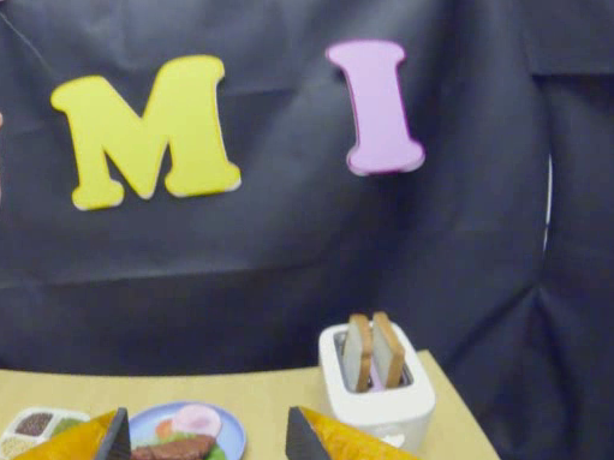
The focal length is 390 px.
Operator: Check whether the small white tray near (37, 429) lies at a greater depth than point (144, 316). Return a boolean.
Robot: false
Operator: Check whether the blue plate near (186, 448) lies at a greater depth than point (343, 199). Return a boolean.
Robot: false
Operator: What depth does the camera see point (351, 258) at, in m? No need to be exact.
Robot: 0.78
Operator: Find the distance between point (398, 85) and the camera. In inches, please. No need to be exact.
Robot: 28
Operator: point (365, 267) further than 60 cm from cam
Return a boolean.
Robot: true
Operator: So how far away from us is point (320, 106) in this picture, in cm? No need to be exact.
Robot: 70
